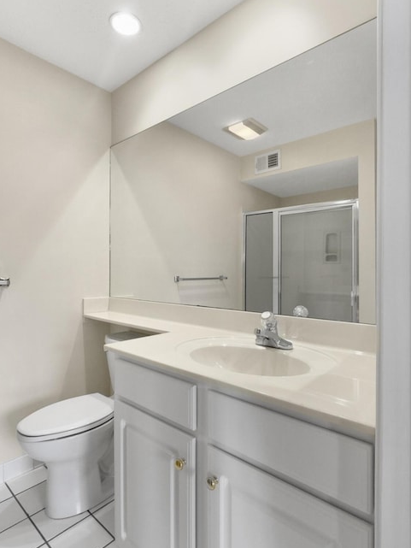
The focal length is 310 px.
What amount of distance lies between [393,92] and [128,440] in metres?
1.14

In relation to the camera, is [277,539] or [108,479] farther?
[108,479]

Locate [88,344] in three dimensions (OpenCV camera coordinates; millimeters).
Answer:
(-751, 454, 1997)

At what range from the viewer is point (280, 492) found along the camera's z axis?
0.66m

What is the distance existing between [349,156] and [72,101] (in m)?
1.66

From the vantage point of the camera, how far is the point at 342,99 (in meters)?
1.18

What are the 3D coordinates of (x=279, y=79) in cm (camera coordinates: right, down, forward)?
(31, -80, 134)

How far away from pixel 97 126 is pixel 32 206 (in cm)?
71

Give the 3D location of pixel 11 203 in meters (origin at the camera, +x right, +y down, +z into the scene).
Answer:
(-1.03, -0.37, 1.68)

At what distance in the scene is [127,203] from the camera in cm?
205

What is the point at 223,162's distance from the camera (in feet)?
5.10

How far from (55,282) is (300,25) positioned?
1.71 meters

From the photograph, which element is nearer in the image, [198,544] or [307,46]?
[198,544]

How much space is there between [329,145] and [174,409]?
3.54 ft

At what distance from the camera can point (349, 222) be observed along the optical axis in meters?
1.16

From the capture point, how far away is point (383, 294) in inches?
17.0

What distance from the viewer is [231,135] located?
1.53m

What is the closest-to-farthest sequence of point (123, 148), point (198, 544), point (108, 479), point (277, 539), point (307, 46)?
point (277, 539)
point (198, 544)
point (307, 46)
point (108, 479)
point (123, 148)

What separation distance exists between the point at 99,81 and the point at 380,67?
203cm

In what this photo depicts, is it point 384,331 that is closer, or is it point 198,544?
point 384,331

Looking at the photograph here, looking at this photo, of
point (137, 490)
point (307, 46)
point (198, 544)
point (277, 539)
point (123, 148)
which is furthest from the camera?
point (123, 148)

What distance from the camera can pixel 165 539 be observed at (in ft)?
2.95

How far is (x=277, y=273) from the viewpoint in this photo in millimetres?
1363
